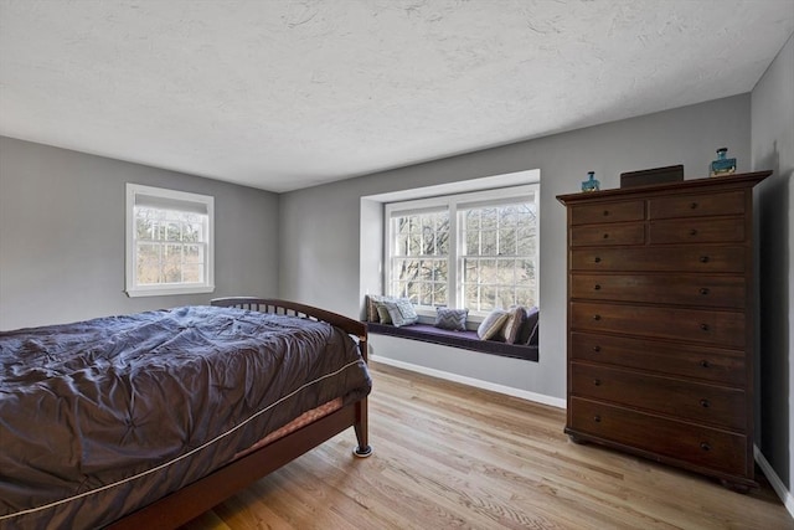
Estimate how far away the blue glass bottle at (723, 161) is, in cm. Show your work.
Edge pixels: (723, 147), (723, 175)
True size ≈ 16.3 cm
Apparent size = 175 - 147 = 28 px
Focal length ≈ 340 px
Distance = focal length × true size / apparent size = 340 × 16.3 / 28 = 197.9 cm
